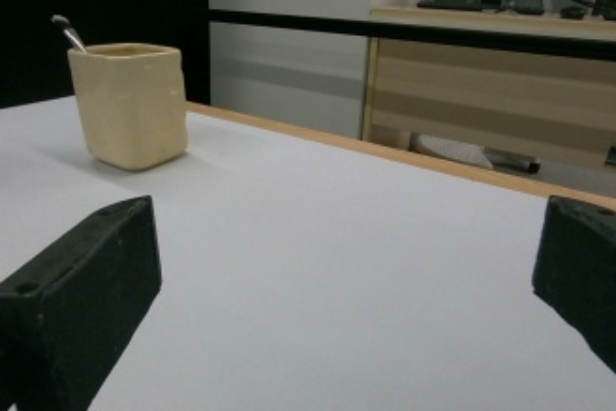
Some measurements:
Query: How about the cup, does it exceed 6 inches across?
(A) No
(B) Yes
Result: A
